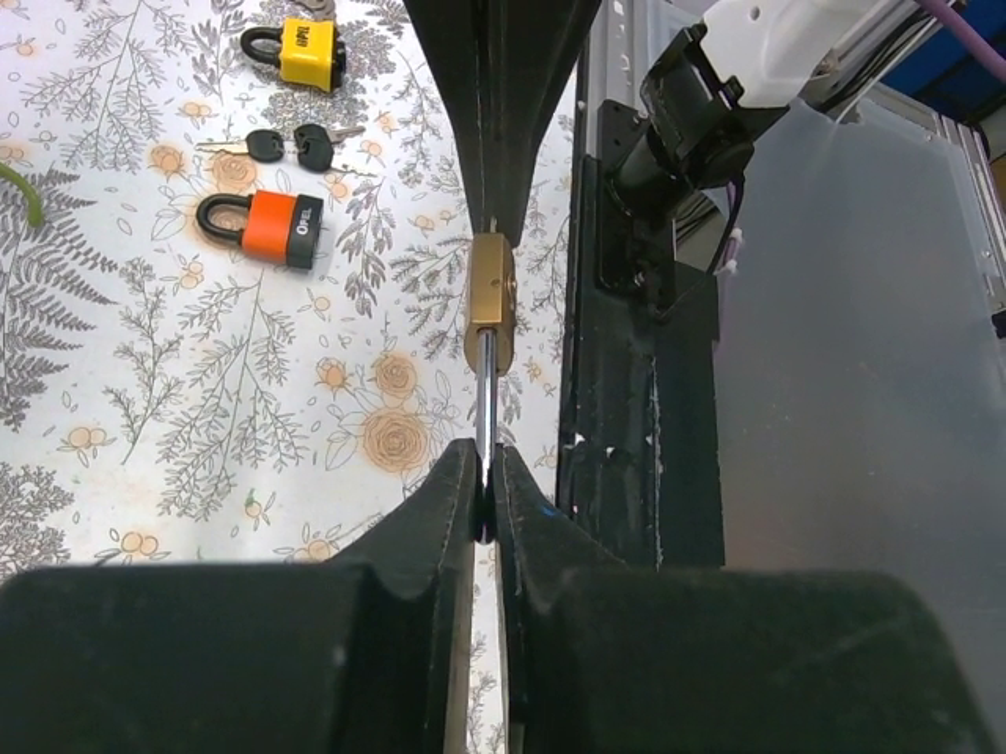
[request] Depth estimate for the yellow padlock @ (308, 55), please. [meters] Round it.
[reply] 0.42m.
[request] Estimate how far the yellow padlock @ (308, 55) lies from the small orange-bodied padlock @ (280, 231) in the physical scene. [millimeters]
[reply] 140mm.
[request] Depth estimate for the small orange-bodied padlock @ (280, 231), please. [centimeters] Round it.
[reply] 37cm.
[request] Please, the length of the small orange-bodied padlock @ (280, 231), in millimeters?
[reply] 75mm.
